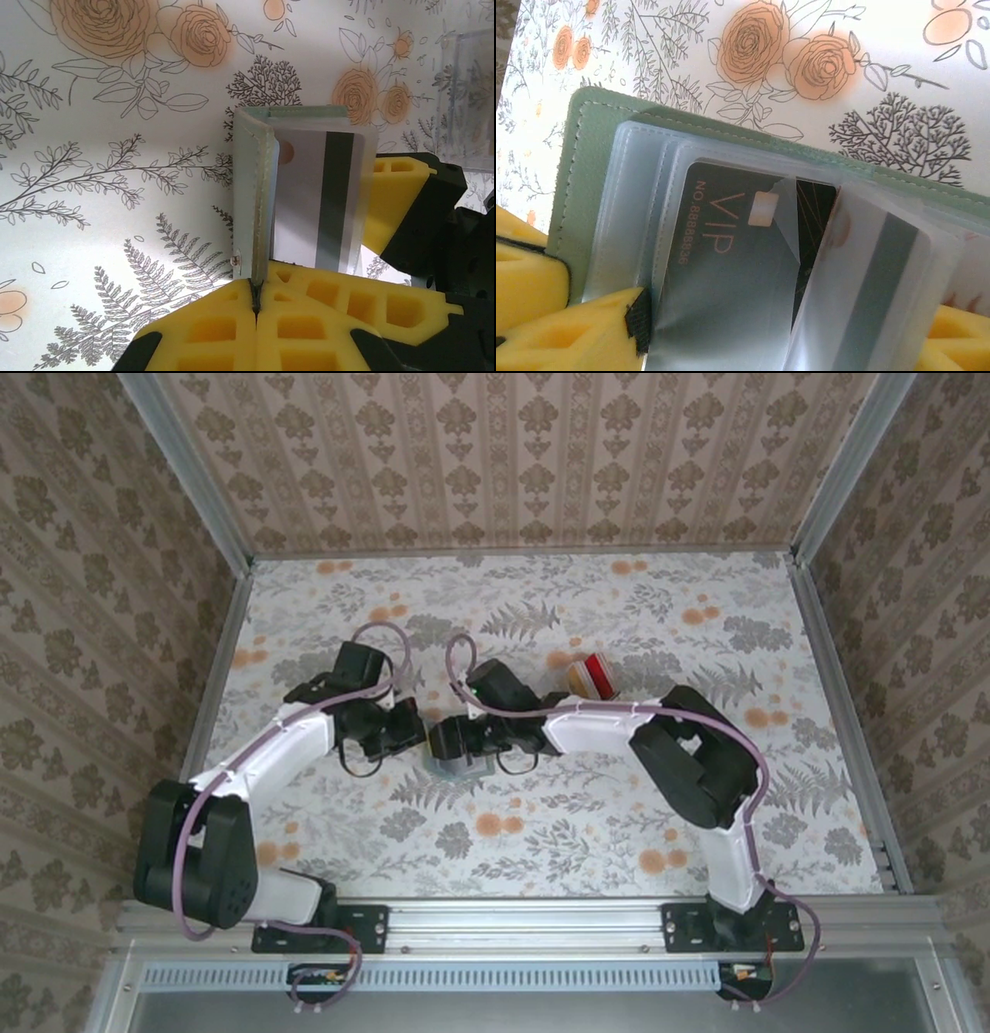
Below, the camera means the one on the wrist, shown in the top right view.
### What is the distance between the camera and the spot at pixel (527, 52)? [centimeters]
About 32.1 centimeters.

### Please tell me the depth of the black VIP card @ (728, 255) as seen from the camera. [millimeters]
That's 78 millimeters.

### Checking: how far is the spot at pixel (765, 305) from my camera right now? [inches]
The camera is 3.3 inches from the spot at pixel (765, 305).

